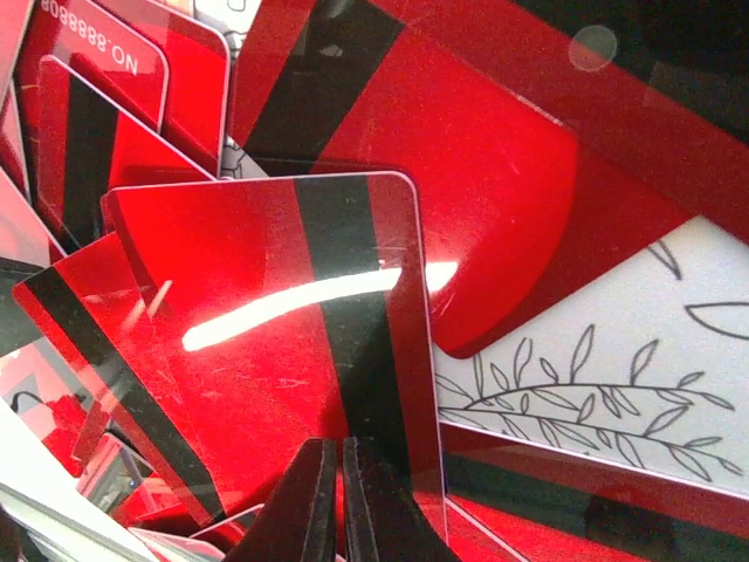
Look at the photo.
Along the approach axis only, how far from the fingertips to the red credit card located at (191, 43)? 0.7 centimetres
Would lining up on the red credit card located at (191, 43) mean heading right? no
